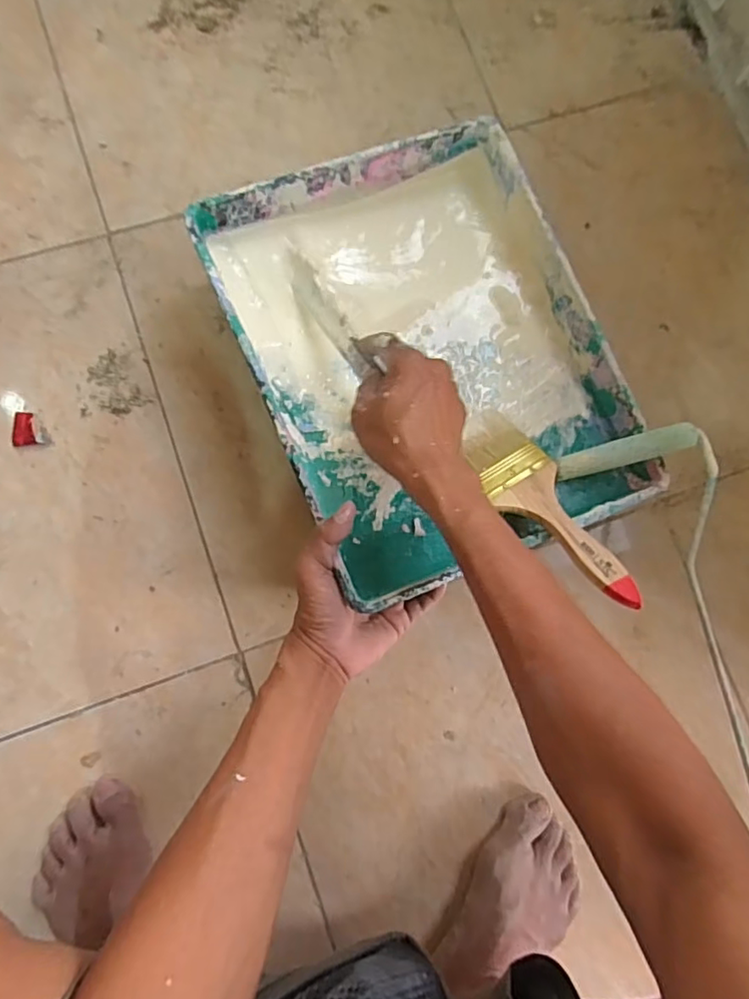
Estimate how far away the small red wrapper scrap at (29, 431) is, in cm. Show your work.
Opposite edges: (28, 411), (28, 447)
Real span ≈ 3.1 cm
Apparent span = 447 - 411 = 36 px
Focal length ≈ 570 px
Depth = focal length * real span / apparent span = 570 * 3.1 / 36 = 49.1 cm
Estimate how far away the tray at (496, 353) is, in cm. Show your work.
Opposite edges: (283, 176), (457, 576)
Real span ≈ 35.6 cm
Apparent span = sqrt((457 - 283)^2 + (576 - 176)^2) = 436 px
Depth = focal length * real span / apparent span = 570 * 35.6 / 436 = 46.5 cm
